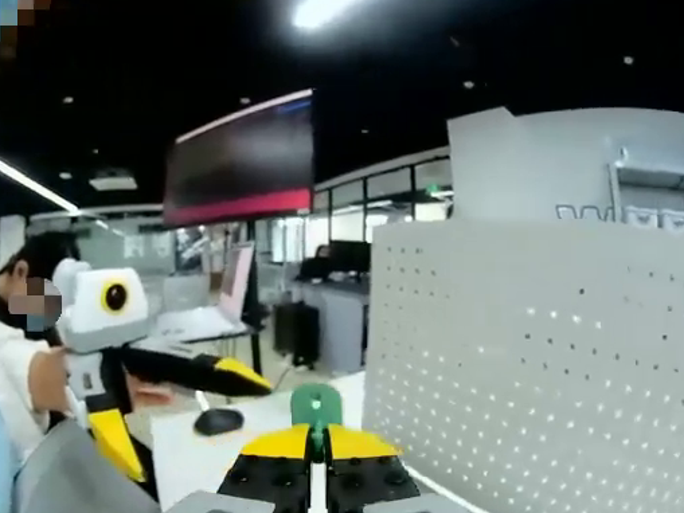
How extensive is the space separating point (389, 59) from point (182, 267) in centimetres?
404.9

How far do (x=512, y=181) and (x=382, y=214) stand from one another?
2357mm

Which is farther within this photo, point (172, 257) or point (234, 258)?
point (172, 257)

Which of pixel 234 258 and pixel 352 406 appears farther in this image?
pixel 234 258

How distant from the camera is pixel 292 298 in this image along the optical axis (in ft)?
10.09

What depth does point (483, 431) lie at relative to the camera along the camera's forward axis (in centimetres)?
26.0

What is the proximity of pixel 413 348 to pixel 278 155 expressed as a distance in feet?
1.90

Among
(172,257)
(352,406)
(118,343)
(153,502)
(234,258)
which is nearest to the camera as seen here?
(118,343)

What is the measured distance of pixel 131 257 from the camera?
3.65 meters

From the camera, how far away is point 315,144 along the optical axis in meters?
0.68

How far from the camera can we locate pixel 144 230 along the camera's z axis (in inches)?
150.65

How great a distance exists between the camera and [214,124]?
0.79 meters

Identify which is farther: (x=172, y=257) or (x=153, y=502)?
(x=172, y=257)

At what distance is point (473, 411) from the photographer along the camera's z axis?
10.86 inches

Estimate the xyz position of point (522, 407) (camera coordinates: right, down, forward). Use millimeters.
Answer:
(197, 151, 227)

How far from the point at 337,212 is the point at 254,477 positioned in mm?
5242

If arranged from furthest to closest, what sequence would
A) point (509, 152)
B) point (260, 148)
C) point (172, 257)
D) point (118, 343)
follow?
point (172, 257) > point (509, 152) > point (260, 148) > point (118, 343)

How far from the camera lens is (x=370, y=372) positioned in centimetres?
42.7

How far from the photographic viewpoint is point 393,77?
224.5 centimetres

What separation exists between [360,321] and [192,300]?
114.55 inches

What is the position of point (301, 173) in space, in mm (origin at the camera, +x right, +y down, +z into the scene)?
(-96, -206, 680)

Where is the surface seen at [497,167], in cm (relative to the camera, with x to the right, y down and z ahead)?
(152.3, -91.2, 240.1)

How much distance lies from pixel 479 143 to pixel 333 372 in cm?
269.6
